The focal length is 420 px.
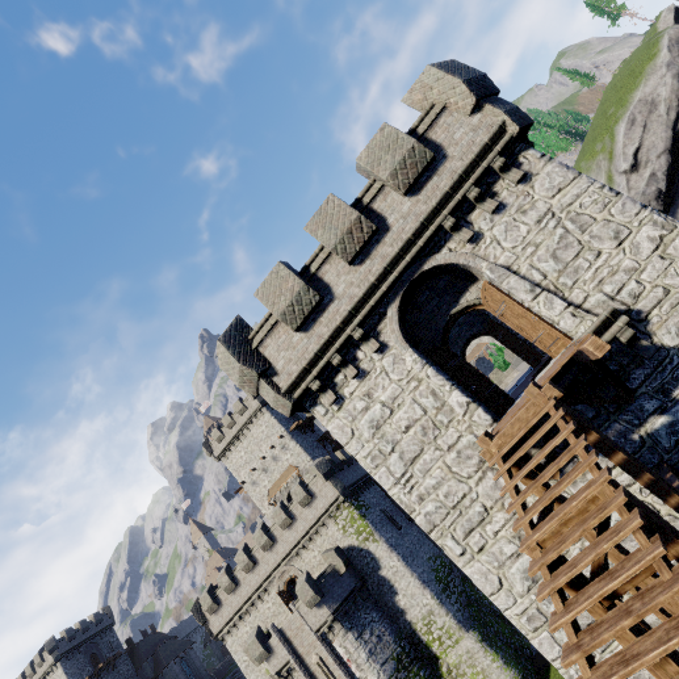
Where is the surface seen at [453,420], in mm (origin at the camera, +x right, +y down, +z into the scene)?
(2982, 2104, 11543)

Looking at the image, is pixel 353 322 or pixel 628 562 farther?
pixel 353 322

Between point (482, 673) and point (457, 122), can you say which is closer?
point (457, 122)

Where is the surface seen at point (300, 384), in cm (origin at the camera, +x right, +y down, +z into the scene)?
(-122, 130, 1273)

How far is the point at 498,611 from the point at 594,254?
40013 mm

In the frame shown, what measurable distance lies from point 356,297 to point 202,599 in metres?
43.2

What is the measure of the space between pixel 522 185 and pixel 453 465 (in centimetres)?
767

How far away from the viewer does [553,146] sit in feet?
241

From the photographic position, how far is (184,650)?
7163 cm

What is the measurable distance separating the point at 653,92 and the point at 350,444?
223ft

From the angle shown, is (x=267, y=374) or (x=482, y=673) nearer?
(x=267, y=374)

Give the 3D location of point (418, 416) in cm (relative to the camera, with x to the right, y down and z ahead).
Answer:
(212, 207, 1185)

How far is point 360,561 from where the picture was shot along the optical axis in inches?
1527

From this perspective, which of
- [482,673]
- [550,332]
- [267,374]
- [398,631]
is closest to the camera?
[550,332]

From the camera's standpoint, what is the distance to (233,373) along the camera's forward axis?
1345cm

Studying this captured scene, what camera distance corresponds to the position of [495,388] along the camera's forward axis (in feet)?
39.9

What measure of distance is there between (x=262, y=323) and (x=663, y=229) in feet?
35.2

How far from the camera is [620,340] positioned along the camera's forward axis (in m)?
10.3

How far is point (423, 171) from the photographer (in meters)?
11.8

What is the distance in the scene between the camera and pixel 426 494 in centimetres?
1161

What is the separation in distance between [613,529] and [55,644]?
8607 centimetres

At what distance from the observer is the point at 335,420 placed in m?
12.6

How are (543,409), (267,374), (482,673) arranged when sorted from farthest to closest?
(482,673) > (267,374) > (543,409)
